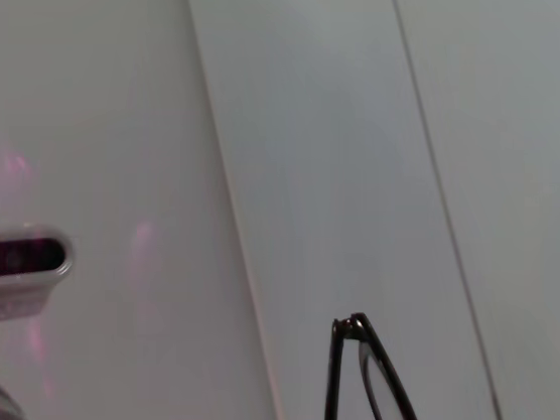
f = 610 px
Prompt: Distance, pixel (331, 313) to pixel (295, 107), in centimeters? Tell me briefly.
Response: Straight line: 22.1 centimetres.

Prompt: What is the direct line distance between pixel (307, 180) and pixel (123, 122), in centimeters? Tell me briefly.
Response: Approximately 25.4 centimetres.

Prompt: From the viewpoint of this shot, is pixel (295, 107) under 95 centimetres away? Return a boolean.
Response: True

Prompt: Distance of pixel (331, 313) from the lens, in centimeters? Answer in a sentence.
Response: It's roughly 64.9 centimetres from the lens.

